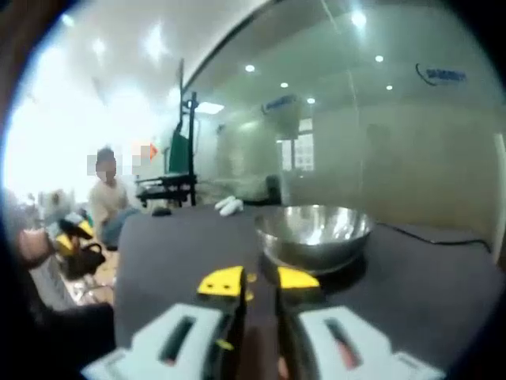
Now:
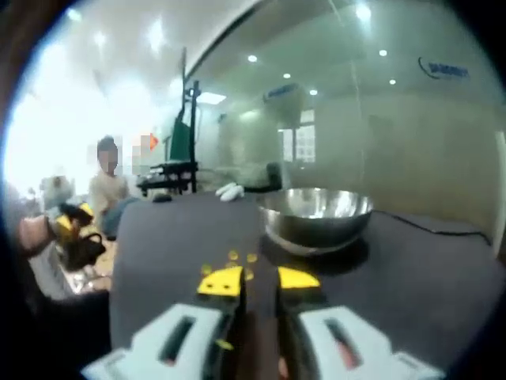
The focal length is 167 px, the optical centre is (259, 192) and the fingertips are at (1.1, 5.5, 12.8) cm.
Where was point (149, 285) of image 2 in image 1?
[150, 298]
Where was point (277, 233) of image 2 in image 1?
[276, 256]
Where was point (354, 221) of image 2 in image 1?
[351, 243]
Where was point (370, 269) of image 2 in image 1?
[370, 283]
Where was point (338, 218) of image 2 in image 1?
[335, 243]
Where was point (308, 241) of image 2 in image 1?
[306, 264]
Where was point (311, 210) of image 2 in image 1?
[309, 229]
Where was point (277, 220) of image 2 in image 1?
[275, 245]
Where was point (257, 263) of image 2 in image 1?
[257, 283]
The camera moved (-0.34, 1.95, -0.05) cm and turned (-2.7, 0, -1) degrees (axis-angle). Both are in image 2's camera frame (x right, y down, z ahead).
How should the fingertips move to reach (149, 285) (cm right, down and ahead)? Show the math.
In image 1: (150, 298)
Lens distortion: too large to triangulate
Depth ≈ 15.9 cm
Right of the camera ≈ -14.8 cm
Down from the camera ≈ 12.4 cm
From the fingertips = (right, down, depth) − fingertips = (-14.8, 12.4, 15.9) − (1.1, 5.5, 12.8) = (-15.9, 6.9, 3.1) cm
Is that point where the fingertips would close? no
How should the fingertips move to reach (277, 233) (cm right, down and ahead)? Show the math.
In image 1: (276, 256)
Lens distortion: too large to triangulate
Depth ≈ 21.4 cm
Right of the camera ≈ 2.4 cm
Down from the camera ≈ 5.4 cm
From the fingertips = (right, down, depth) − fingertips = (2.4, 5.4, 21.4) − (1.1, 5.5, 12.8) = (1.3, -0.1, 8.6) cm
Is that point where the fingertips would close? no
